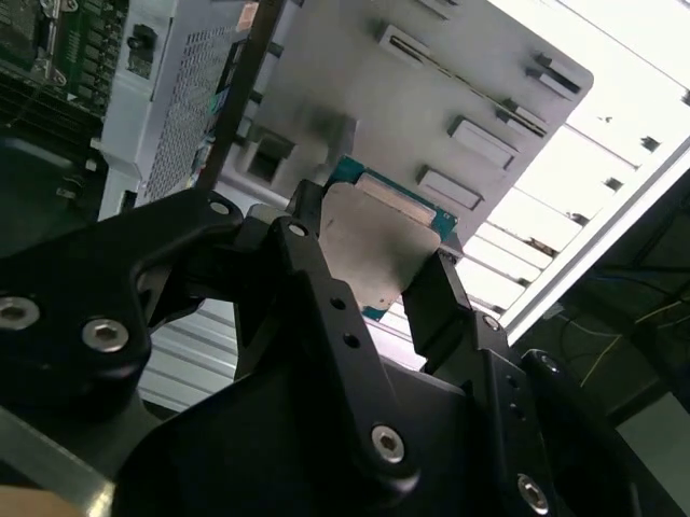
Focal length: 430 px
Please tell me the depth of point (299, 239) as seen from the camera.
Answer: About 108 mm.
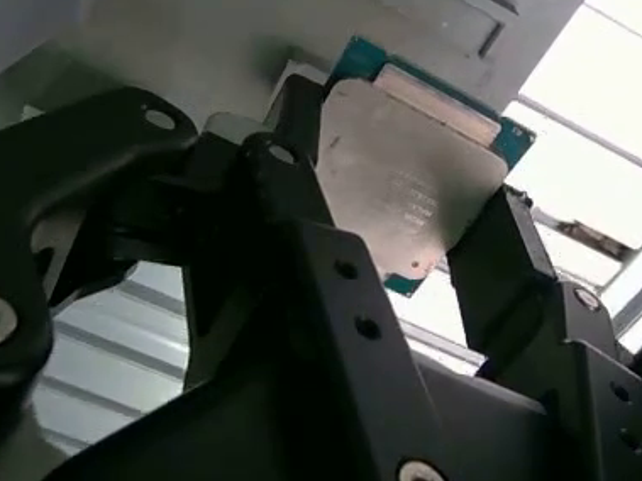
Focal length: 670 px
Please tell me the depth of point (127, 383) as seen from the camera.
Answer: About 340 mm.
